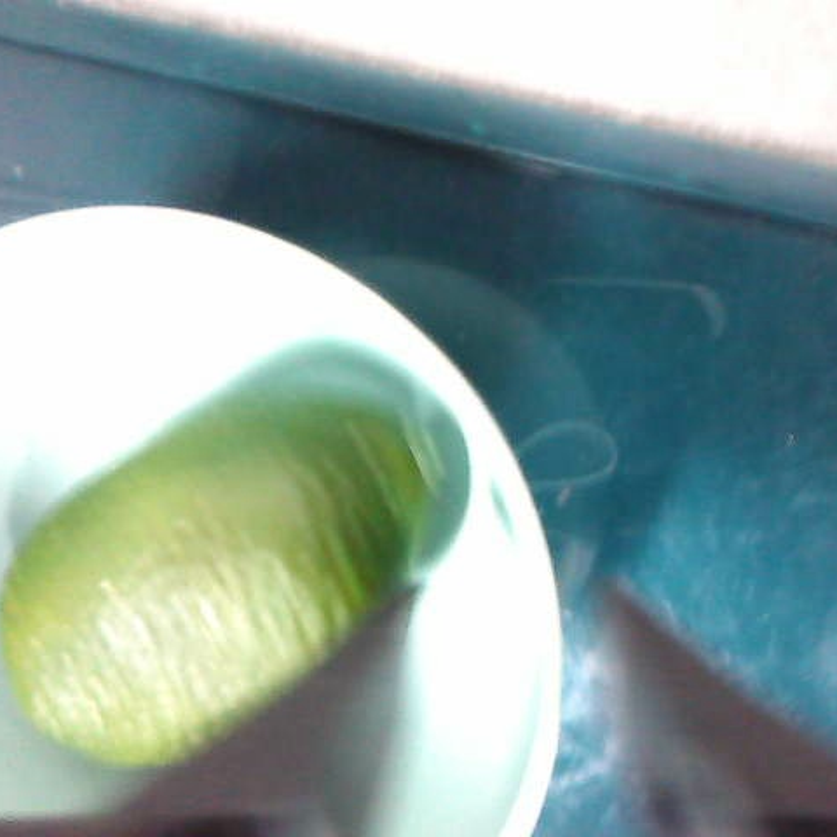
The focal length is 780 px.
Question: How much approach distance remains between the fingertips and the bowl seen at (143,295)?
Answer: 0.7 inches.

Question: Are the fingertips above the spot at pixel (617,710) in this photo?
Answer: Yes.

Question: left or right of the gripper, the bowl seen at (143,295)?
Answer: I'd say left.

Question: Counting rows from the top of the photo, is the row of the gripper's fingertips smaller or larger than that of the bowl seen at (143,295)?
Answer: The row number is larger for the gripper's fingertips.

